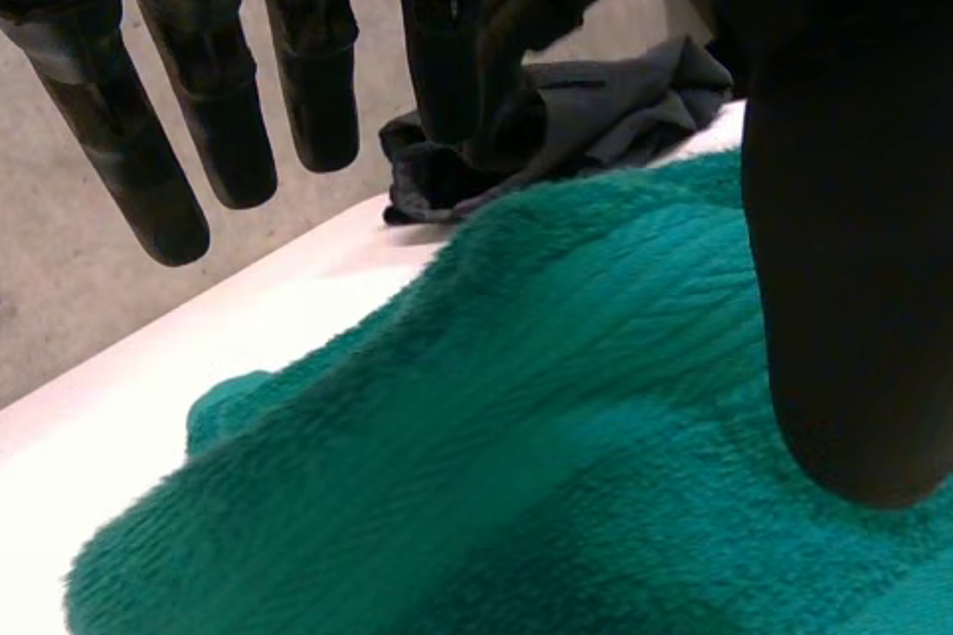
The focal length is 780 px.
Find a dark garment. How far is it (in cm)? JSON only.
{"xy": [586, 117], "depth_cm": 48.7}
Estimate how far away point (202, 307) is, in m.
0.699
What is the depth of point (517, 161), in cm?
50.7
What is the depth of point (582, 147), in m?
0.501
